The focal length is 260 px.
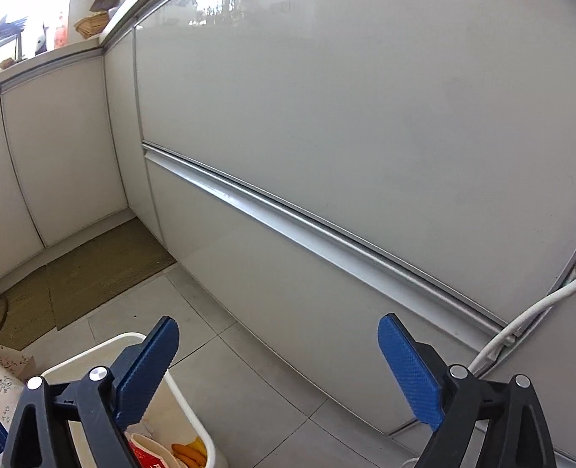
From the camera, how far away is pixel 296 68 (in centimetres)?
19.6

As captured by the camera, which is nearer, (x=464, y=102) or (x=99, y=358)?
(x=464, y=102)

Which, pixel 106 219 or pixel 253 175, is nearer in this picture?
pixel 253 175

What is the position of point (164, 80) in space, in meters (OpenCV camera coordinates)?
(-0.204, -0.263, 0.350)

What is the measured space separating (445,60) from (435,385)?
6.98 inches

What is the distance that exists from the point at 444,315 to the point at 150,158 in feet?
1.967

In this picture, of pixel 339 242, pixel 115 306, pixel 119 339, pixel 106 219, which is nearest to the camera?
pixel 339 242

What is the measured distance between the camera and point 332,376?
14.05 inches

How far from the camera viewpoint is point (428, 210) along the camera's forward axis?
17.3 cm

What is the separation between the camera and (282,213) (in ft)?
0.934

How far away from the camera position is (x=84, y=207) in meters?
0.760

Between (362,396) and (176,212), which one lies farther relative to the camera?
(176,212)

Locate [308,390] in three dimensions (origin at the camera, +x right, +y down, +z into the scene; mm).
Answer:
(47, 333, 486)

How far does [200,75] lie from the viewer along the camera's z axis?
0.284 meters

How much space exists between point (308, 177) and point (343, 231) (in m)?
0.060

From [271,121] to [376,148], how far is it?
4.44 inches

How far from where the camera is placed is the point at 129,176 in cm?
73.6

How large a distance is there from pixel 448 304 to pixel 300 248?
16.4cm

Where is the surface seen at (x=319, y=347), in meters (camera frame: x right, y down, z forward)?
(0.046, 0.161, 0.344)

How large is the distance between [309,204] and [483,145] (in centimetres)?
16.9

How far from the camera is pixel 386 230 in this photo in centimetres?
20.6

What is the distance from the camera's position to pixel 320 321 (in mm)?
317

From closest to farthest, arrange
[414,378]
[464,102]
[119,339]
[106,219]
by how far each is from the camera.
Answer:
[414,378]
[464,102]
[119,339]
[106,219]
